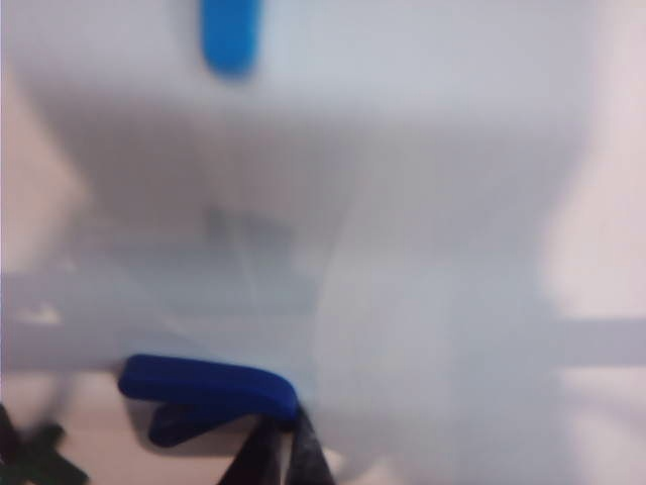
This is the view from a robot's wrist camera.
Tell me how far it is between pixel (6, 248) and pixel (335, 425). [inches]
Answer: 2.9 in
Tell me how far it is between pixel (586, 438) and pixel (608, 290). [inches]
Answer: 1.8 in
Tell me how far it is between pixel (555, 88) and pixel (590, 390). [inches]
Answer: 2.8 in
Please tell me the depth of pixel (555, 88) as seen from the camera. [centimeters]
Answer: 6.7 cm
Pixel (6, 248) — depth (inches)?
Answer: 3.1 in
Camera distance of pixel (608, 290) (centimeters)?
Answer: 8.8 cm
